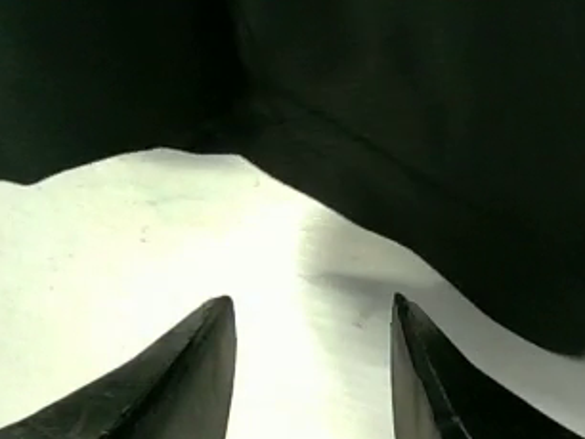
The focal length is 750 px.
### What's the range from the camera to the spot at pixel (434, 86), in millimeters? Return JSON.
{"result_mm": 139}

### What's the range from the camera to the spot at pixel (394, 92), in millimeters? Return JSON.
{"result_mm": 144}

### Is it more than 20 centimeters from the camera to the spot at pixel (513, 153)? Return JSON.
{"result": false}

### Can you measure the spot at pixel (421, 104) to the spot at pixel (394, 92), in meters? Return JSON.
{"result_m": 0.006}

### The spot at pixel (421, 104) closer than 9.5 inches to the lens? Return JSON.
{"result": true}

